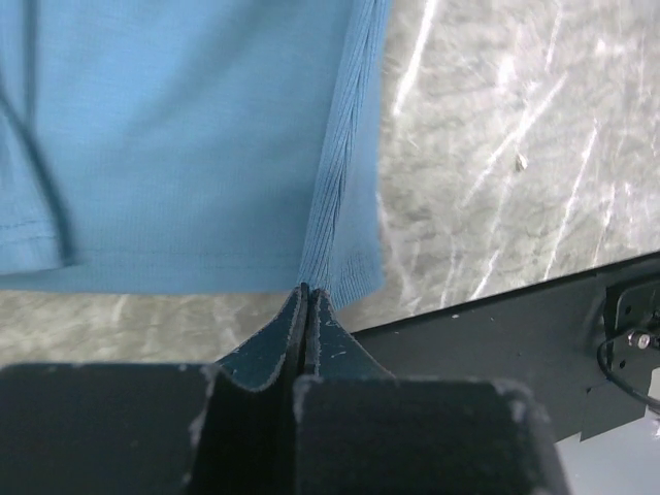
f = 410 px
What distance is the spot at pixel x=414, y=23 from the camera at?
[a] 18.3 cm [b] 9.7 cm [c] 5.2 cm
[a]

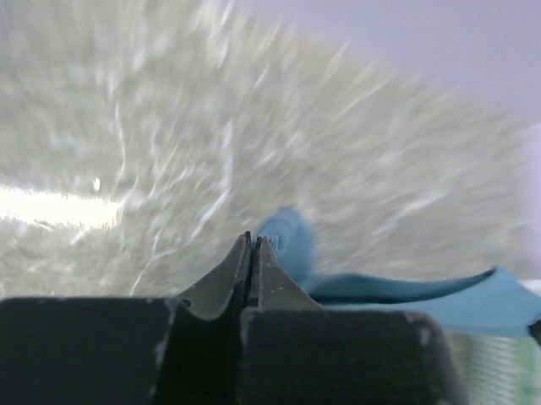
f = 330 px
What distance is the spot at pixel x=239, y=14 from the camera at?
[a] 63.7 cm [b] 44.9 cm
[b]

